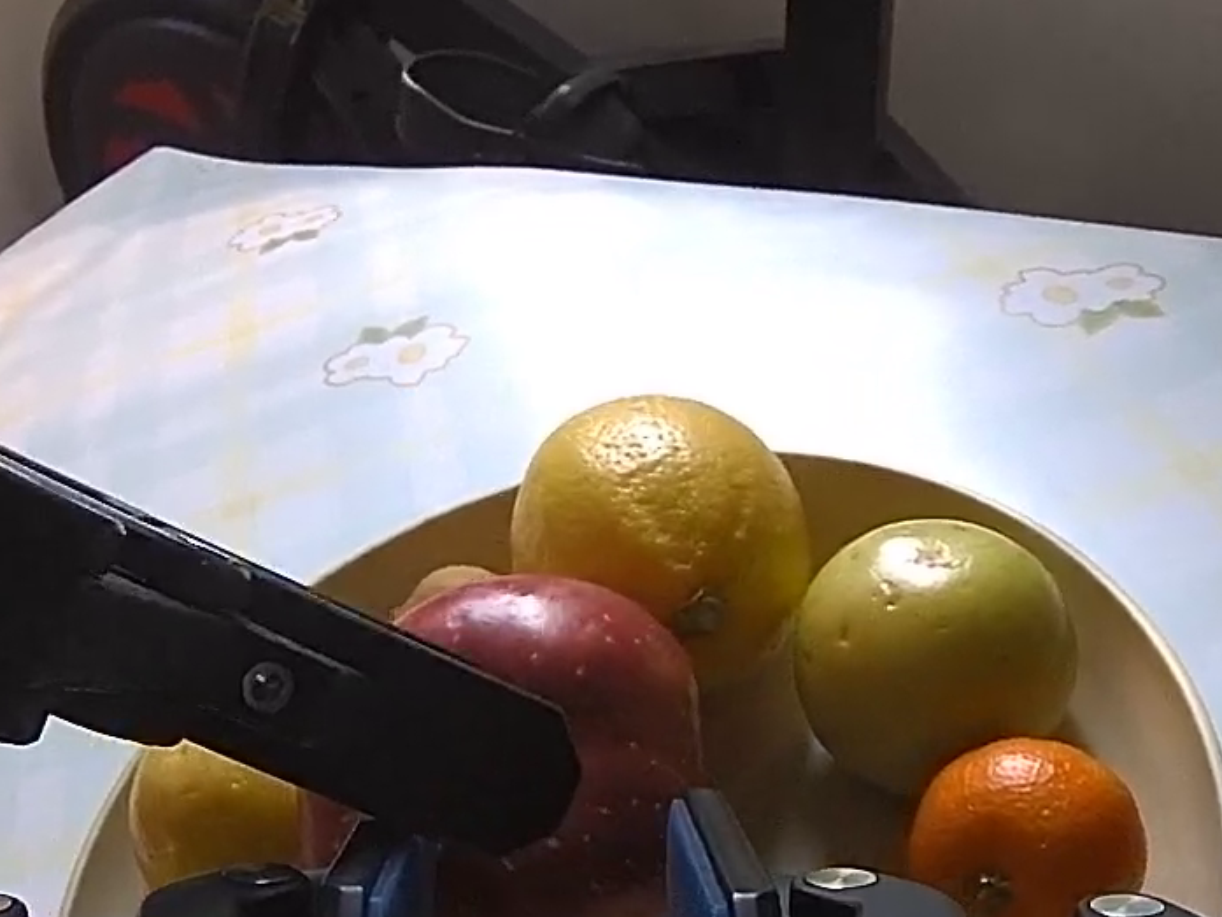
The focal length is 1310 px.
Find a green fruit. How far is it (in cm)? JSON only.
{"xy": [938, 646], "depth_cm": 19.6}
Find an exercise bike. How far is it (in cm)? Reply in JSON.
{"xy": [256, 13], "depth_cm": 90.7}
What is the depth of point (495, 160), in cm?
65.7
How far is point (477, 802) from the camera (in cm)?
12.1
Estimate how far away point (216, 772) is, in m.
0.21
